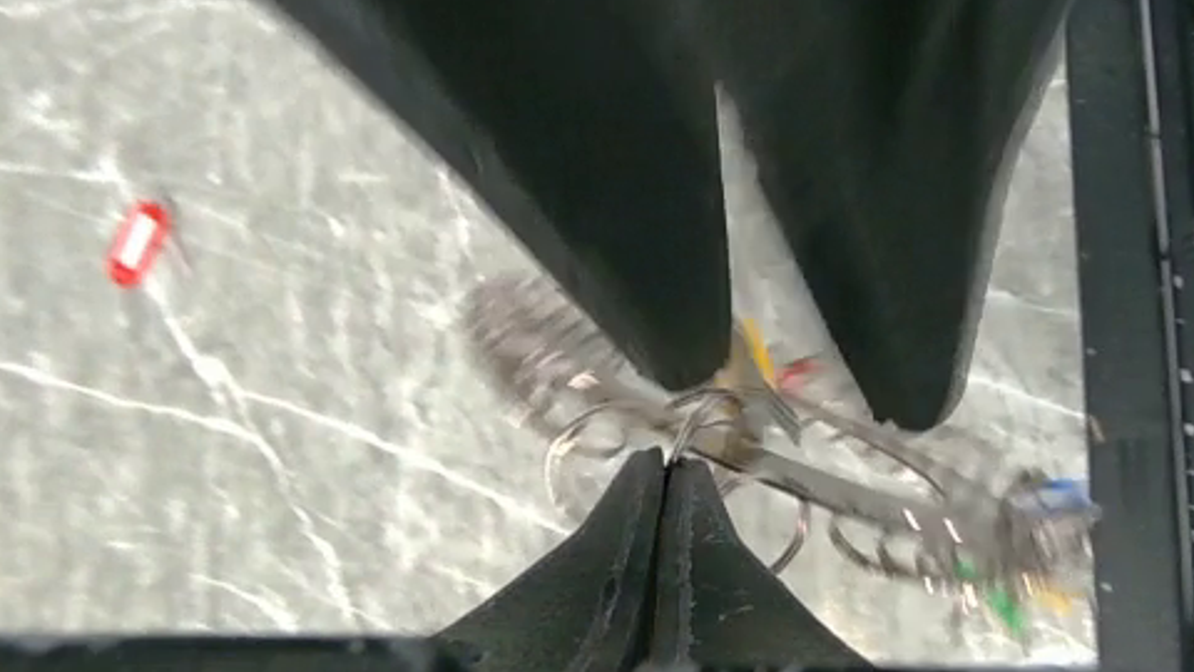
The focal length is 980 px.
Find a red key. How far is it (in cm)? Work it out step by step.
Position in the image: (148, 222)
Endpoints: (117, 284), (158, 202)
Size in the image = sqrt((158 - 117)^2 + (284 - 202)^2) = 92 px
True size: about 5.1 cm
Depth = focal length * true size / size in the image = 980 * 5.1 / 92 = 54.3 cm
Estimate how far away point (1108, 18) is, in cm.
40.4
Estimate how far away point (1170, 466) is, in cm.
38.1
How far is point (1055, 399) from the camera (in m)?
0.393
